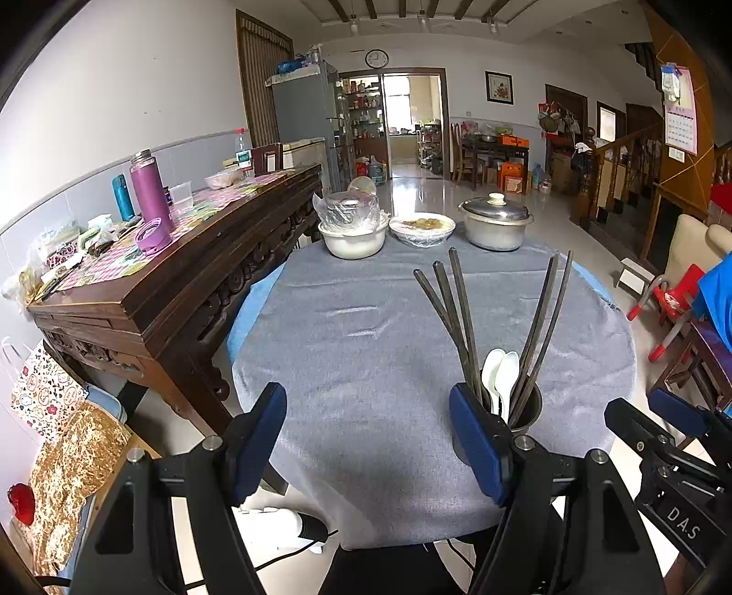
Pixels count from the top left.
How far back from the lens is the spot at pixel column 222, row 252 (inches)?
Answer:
19.9 in.
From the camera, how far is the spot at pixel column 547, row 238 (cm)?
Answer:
218.7 cm.
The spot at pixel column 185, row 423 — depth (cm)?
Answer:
101.0 cm.
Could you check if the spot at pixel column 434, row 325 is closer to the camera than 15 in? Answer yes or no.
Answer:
No.
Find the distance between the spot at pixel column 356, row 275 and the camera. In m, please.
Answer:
0.639 m.
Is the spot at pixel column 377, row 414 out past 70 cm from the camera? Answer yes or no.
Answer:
No.
